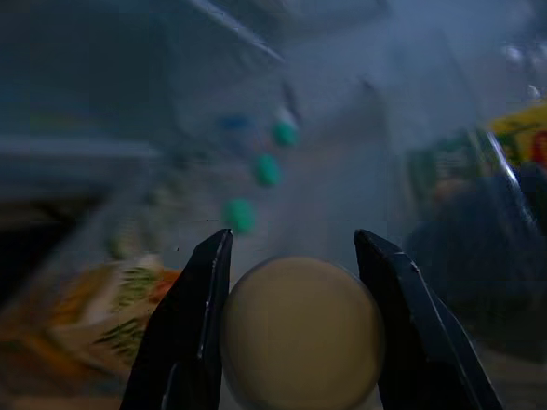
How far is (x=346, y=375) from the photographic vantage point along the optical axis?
0.075 meters

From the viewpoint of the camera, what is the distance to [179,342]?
0.069 m

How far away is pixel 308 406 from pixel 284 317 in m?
0.017

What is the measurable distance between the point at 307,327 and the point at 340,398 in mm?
15

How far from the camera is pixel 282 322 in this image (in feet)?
0.261

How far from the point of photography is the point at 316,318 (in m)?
0.079

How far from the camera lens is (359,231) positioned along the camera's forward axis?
0.102 m

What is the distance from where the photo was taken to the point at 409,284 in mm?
77

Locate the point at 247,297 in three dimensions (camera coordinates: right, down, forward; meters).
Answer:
(-0.006, 0.020, 0.084)

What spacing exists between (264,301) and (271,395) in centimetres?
1.8

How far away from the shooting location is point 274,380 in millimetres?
75

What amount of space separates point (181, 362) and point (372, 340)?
0.127 feet

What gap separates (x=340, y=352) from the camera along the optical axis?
0.250ft

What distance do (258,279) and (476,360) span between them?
0.045 metres

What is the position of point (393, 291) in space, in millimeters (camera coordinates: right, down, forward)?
(25, 18, 79)

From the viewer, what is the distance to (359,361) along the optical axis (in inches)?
3.00

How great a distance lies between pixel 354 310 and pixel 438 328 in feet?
0.059

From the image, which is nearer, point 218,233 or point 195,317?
point 195,317

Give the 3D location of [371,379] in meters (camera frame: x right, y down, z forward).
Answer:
(0.020, 0.035, 0.076)
